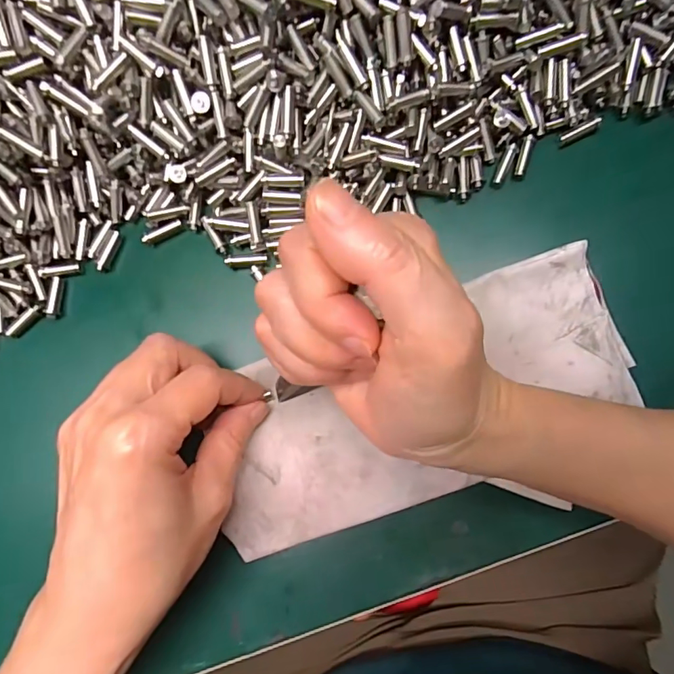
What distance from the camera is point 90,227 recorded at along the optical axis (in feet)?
0.829

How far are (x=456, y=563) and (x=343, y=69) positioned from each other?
0.224m

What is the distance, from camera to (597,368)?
0.221 m

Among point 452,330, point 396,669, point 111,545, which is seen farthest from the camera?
point 396,669

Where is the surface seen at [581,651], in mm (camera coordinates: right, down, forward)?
(183, 236, 355)

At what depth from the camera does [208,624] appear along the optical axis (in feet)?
0.726

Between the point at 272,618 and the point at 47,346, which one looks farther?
the point at 47,346

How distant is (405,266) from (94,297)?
19.8 centimetres

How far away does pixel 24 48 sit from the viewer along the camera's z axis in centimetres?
21.9

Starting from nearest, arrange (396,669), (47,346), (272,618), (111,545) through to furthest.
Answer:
(111,545) < (272,618) < (47,346) < (396,669)

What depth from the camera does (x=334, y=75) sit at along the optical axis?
220 mm

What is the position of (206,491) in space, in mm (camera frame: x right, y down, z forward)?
(-51, 61, 190)

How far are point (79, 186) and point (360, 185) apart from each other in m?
0.137

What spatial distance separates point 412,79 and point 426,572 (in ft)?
0.735

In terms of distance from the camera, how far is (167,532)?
0.564 ft

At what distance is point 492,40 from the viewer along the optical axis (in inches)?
8.80

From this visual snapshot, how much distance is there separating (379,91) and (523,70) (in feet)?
0.226

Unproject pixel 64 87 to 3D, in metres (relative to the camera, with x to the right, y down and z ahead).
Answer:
(-0.123, -0.112, 0.228)

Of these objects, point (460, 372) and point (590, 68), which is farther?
point (590, 68)

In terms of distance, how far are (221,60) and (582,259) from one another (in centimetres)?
18.3

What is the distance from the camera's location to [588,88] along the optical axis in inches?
9.12

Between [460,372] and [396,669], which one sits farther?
[396,669]

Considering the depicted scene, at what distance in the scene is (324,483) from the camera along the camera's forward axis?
0.226 m
